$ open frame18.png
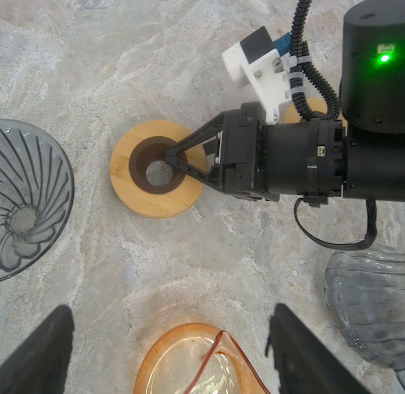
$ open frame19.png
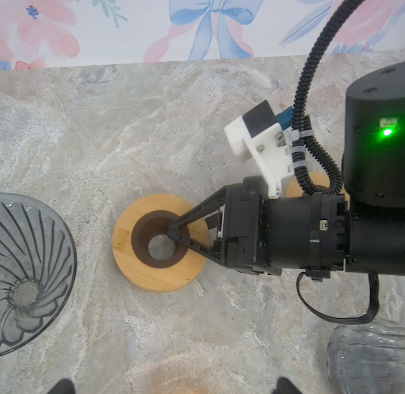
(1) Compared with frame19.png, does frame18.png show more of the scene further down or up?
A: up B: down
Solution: B
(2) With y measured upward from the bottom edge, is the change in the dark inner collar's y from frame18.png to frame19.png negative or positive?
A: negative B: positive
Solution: A
